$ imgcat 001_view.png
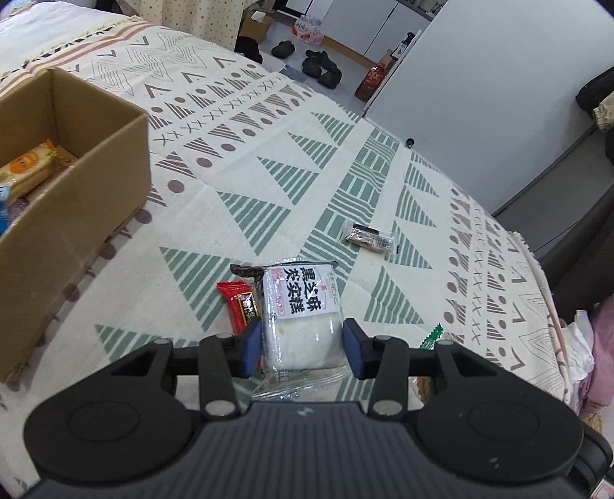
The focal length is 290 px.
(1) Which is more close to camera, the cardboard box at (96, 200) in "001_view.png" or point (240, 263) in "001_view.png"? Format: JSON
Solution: {"value": "cardboard box at (96, 200) in \"001_view.png\""}
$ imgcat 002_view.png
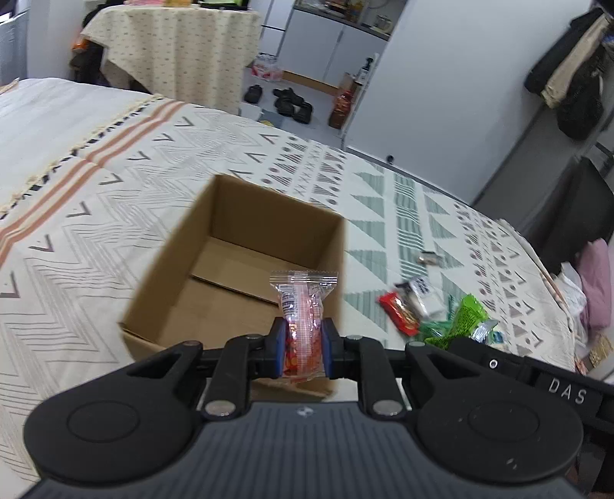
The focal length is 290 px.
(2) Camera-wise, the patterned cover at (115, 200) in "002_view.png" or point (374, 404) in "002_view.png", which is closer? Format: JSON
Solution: {"value": "point (374, 404) in \"002_view.png\""}
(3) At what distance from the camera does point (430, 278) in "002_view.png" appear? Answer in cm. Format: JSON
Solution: {"value_cm": 43.4}
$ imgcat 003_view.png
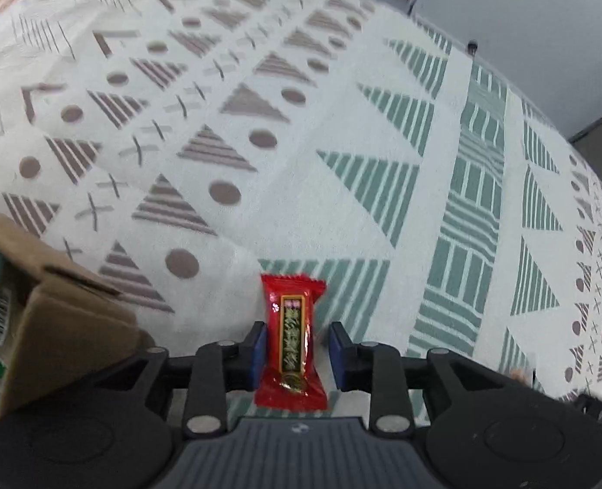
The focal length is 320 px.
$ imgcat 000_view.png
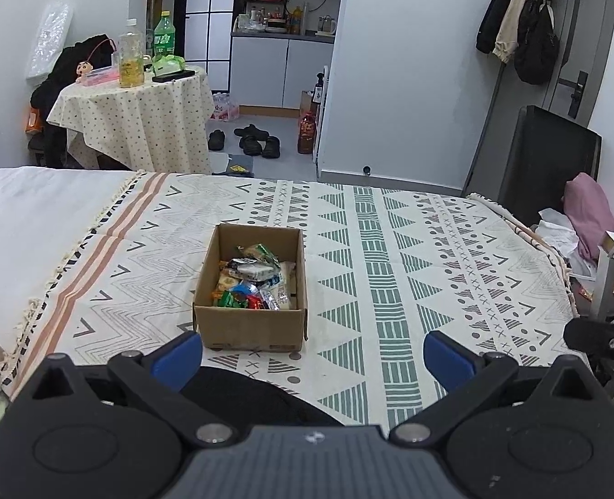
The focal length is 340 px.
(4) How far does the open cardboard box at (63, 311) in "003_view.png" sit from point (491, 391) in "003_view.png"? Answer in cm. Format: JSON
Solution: {"value_cm": 10.2}
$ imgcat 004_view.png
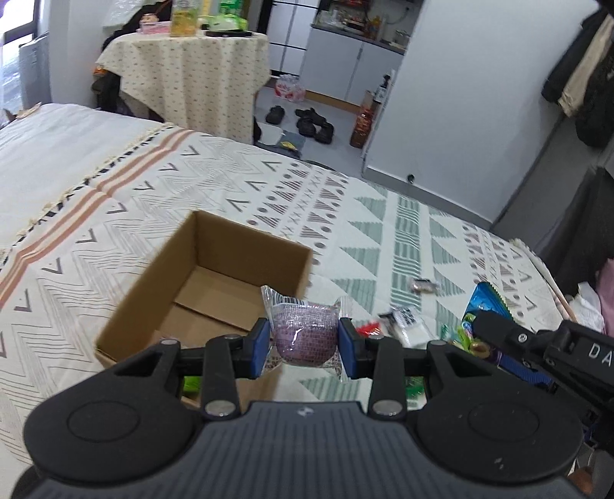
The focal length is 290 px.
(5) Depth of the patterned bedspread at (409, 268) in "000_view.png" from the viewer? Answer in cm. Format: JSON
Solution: {"value_cm": 67.7}
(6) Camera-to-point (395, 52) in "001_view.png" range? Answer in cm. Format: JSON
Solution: {"value_cm": 122.3}
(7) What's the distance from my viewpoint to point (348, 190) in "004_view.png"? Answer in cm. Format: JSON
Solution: {"value_cm": 60.2}
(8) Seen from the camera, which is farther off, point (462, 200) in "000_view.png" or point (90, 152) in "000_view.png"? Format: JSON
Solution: {"value": "point (90, 152) in \"000_view.png\""}
